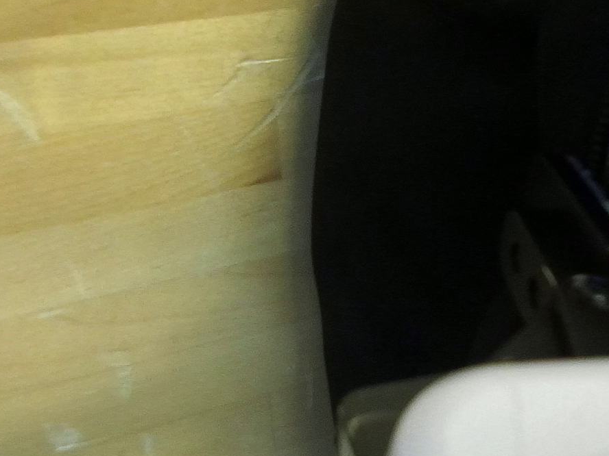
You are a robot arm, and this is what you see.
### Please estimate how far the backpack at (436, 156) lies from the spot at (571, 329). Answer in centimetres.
About 10.3 cm, straight-line.

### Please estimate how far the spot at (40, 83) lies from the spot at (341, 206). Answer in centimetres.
About 9.4 cm, straight-line.

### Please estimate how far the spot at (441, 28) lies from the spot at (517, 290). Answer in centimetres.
About 8.0 cm, straight-line.

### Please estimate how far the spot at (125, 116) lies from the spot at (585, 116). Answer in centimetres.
About 13.0 cm, straight-line.

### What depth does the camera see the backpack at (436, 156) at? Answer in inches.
8.0 in from the camera.

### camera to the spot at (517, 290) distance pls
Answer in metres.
About 0.147 m from the camera.

